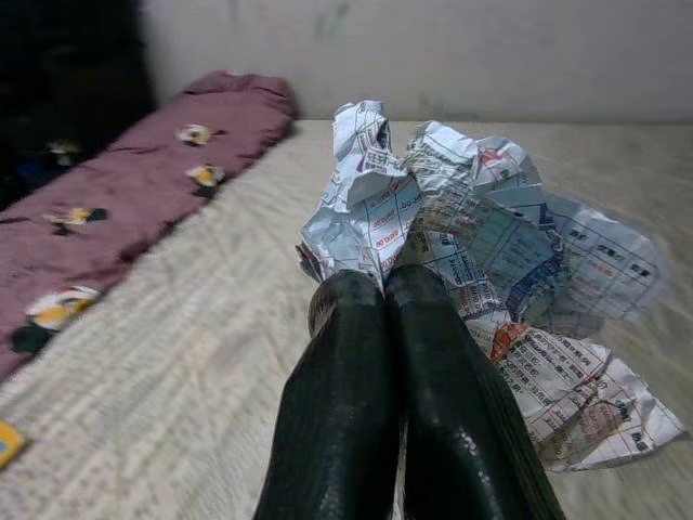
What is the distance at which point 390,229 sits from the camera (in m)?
0.109

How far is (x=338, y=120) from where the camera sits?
0.419ft

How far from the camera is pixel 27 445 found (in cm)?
48.6

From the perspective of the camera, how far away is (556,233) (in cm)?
13.3

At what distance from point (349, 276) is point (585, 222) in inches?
3.34

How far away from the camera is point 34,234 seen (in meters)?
0.887

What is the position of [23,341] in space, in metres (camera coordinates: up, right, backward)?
(-0.118, -0.449, -0.616)

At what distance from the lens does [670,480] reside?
39.0 centimetres

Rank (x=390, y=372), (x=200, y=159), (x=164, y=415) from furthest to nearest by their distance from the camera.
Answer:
(x=200, y=159)
(x=164, y=415)
(x=390, y=372)

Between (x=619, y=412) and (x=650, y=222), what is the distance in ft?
2.601

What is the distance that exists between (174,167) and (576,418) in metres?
1.109

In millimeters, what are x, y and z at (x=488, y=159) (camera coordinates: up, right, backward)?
(27, 41, -125)

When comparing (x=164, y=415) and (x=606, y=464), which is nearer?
(x=606, y=464)

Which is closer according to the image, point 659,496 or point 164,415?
point 659,496

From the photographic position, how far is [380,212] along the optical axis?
0.111 metres

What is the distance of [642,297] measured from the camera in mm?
128

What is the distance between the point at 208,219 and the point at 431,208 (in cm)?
83.3

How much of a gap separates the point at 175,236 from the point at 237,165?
0.299 m

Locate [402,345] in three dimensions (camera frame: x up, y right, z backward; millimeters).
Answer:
(-14, 9, -71)

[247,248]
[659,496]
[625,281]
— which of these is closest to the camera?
[625,281]

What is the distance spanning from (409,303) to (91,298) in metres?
0.741

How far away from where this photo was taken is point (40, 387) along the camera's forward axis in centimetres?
55.8

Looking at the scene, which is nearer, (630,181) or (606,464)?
(606,464)
